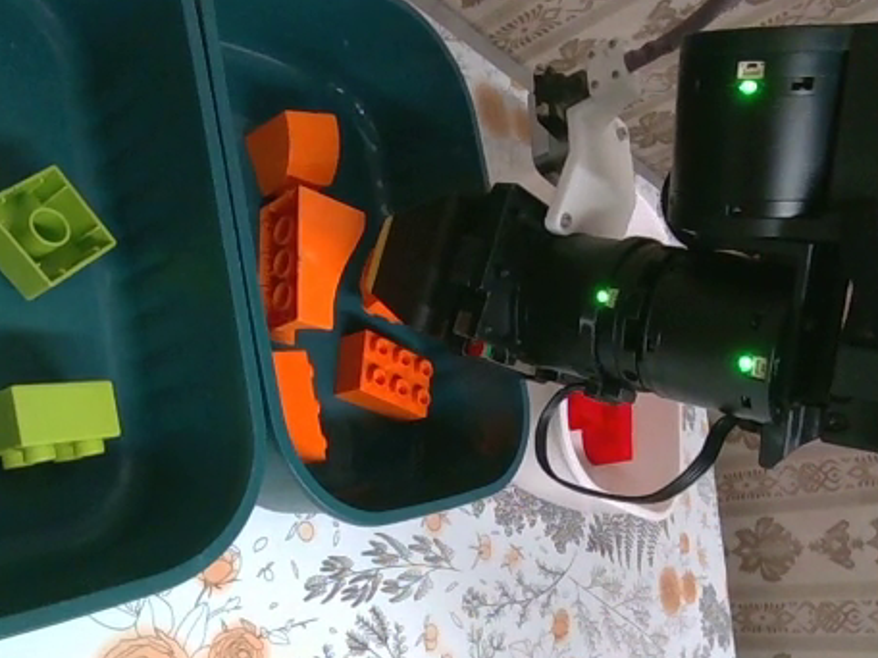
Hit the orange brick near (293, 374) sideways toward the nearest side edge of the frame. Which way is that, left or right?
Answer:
left
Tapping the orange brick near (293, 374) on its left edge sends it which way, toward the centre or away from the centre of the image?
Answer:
toward the centre
